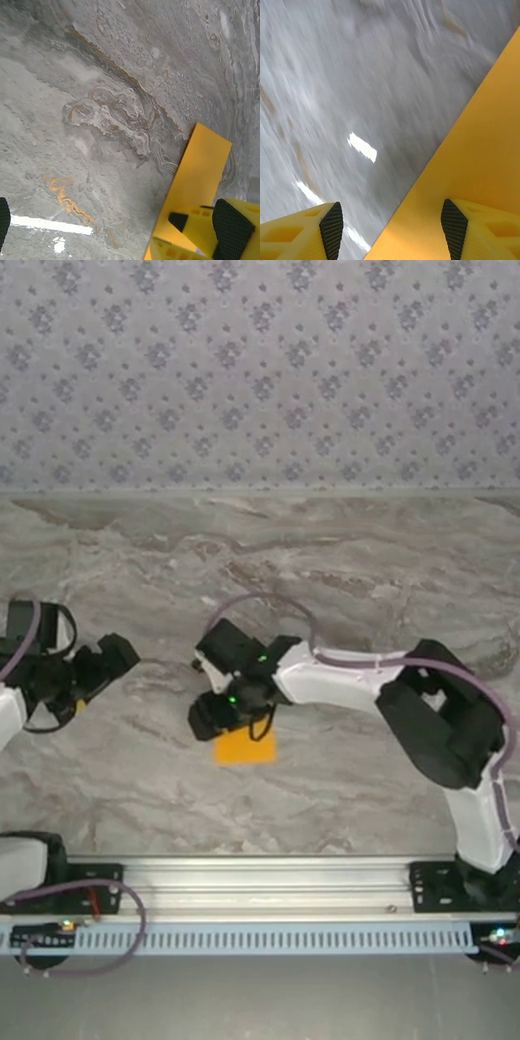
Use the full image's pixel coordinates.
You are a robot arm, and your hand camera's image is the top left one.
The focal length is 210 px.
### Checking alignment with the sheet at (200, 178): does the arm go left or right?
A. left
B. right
B

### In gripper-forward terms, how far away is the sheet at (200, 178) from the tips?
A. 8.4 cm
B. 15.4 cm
B

